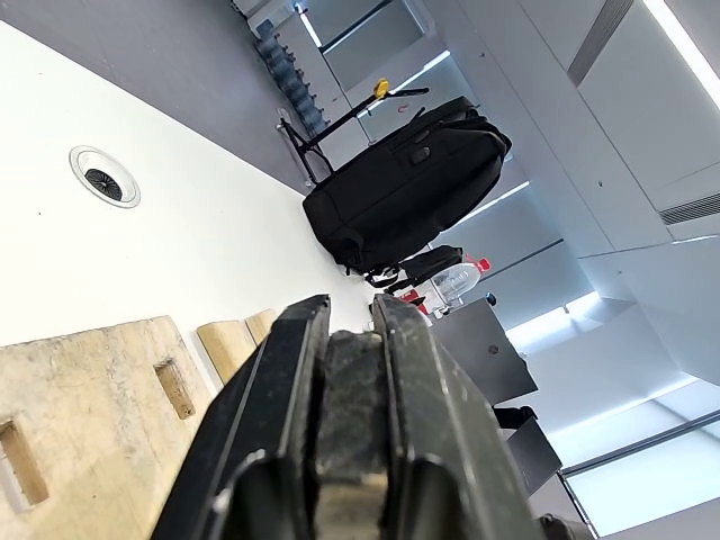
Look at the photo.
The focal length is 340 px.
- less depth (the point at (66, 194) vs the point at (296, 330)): point at (296, 330)
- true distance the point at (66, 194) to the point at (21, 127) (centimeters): 5.4
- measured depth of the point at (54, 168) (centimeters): 24.7
